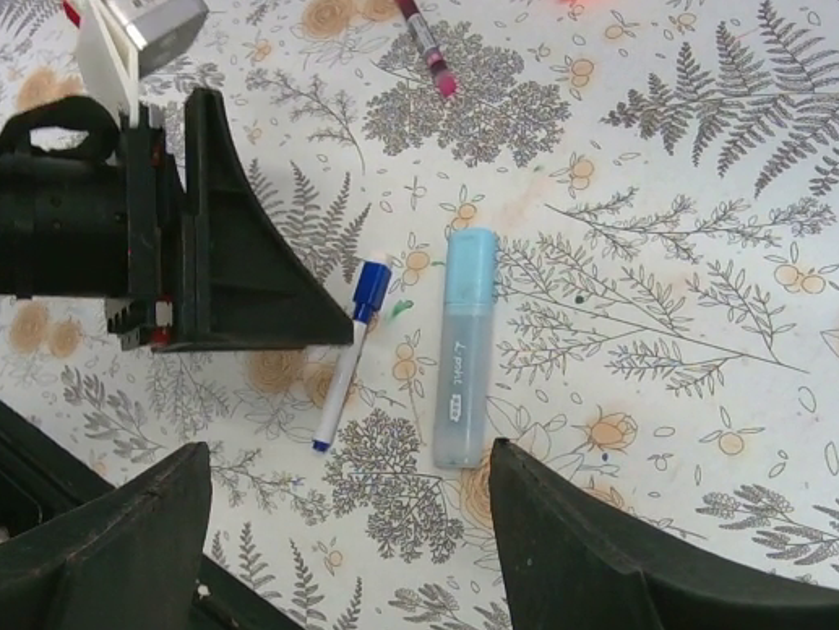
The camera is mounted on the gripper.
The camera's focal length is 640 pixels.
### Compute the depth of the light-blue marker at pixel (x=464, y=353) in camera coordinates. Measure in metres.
0.303 metres.

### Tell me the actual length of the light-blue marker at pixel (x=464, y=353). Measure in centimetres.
11.6 centimetres.

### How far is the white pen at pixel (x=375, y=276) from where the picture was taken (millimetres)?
339 millimetres.

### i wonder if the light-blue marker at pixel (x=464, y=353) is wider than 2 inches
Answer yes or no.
No.

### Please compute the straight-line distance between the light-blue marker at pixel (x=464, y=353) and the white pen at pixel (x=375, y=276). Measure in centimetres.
6.9 centimetres.

